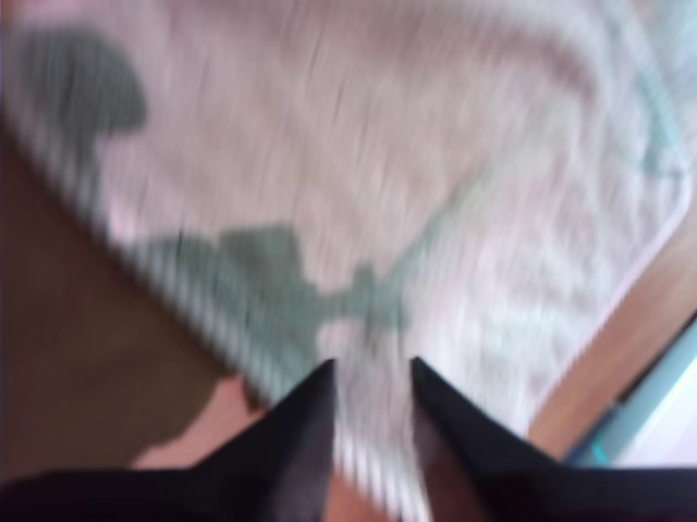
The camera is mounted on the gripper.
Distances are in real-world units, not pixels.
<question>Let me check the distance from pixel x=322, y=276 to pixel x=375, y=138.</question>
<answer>Approx. 0.063 m</answer>
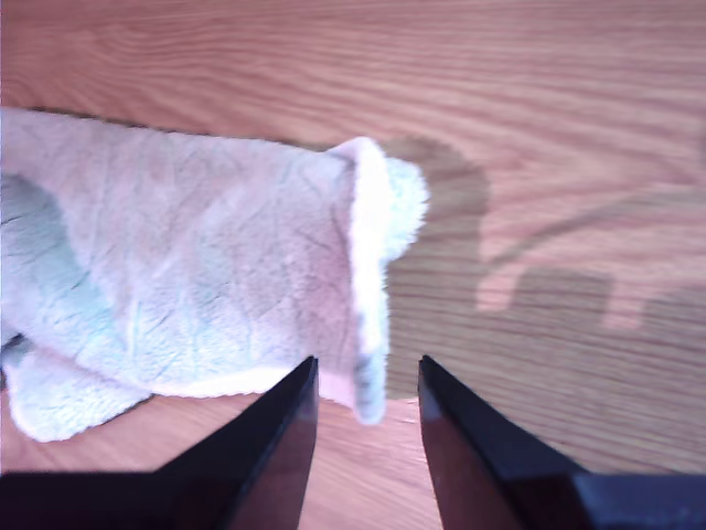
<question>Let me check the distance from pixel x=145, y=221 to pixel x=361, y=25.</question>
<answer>Approx. 0.116 m</answer>
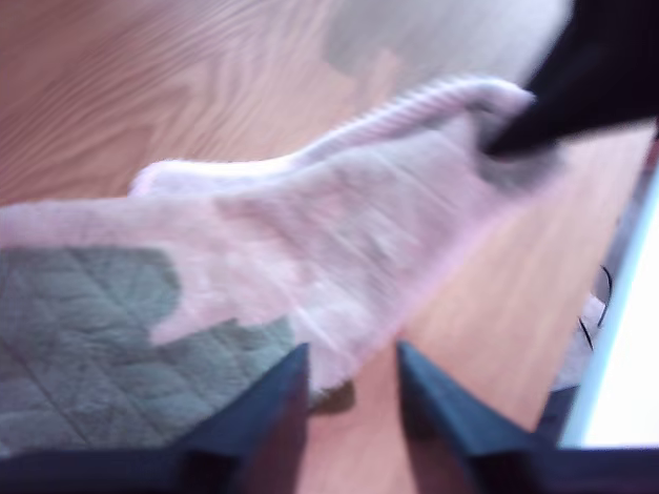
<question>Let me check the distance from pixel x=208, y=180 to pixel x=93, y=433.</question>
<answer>Approx. 0.134 m</answer>
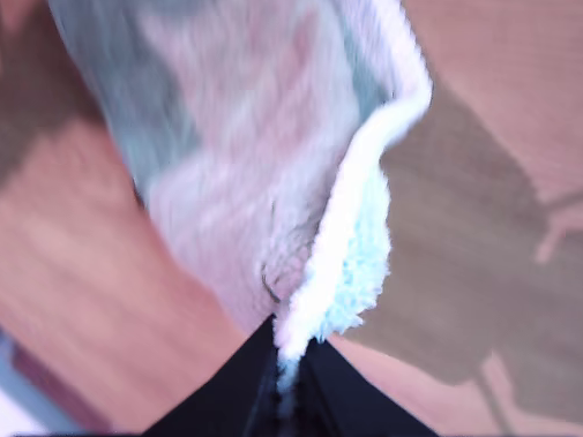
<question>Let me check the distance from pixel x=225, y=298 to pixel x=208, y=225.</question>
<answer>Approx. 0.037 m</answer>
